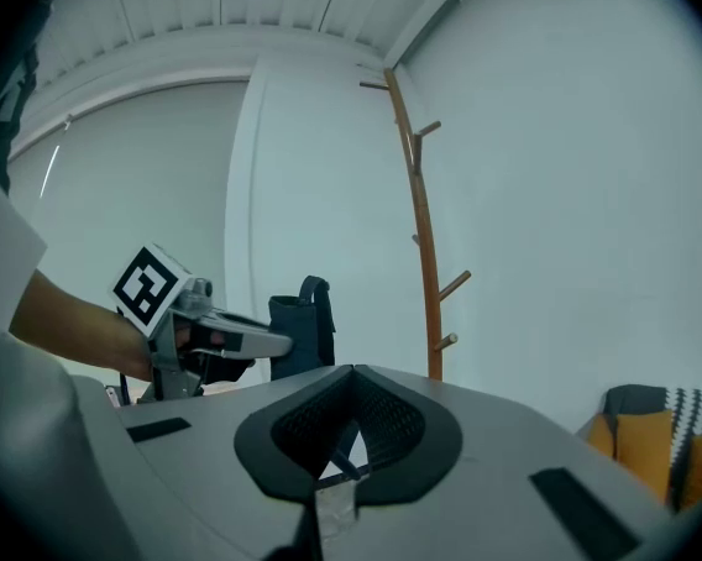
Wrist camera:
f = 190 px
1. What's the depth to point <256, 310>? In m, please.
0.646 m
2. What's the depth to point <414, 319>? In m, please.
0.875 m
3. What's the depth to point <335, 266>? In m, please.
0.749 m
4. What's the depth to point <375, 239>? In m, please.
0.808 m
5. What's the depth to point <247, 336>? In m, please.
0.171 m
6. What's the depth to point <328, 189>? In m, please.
0.740 m
